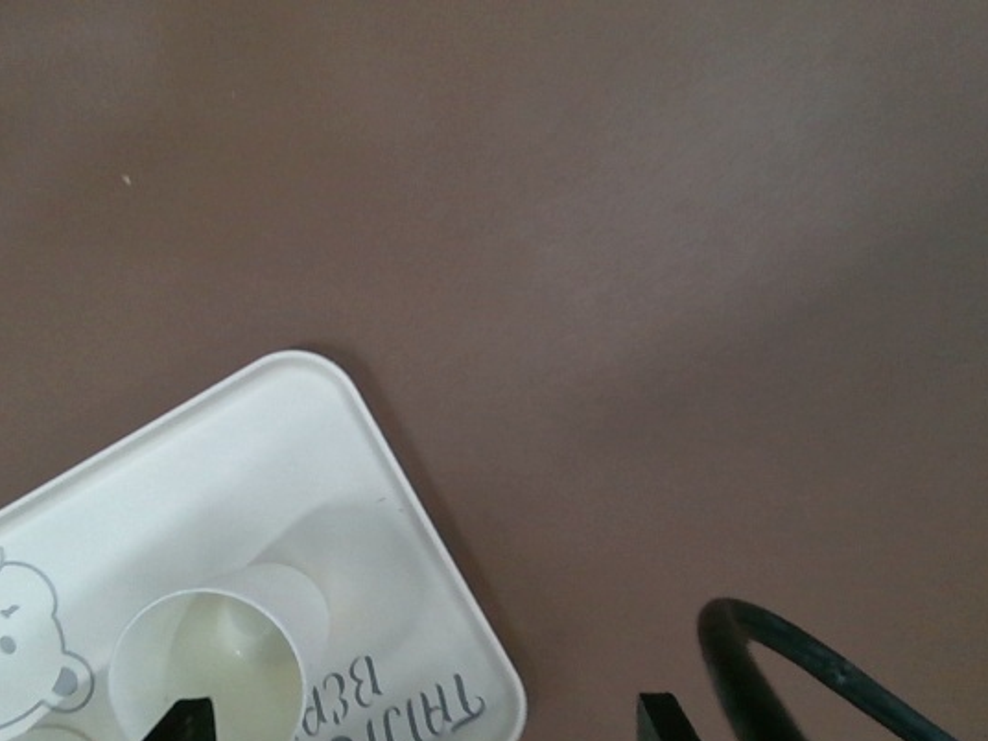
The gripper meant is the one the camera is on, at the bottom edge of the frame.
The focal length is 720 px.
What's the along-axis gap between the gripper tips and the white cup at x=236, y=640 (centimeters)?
18.3 centimeters in the pointing direction.
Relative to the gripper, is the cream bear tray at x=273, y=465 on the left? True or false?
true
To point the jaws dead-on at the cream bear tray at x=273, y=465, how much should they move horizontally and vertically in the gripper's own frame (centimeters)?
Move 8.3 centimeters to the left and 2.9 centimeters up.
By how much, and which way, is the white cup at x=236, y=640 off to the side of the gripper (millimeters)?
Looks like 104 millimeters to the left.
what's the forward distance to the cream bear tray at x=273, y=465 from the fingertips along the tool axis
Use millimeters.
185 millimeters from the fingertips.
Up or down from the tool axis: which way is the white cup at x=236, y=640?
To aim directly at the white cup at x=236, y=640, the end effector must shift, in its own frame, down.
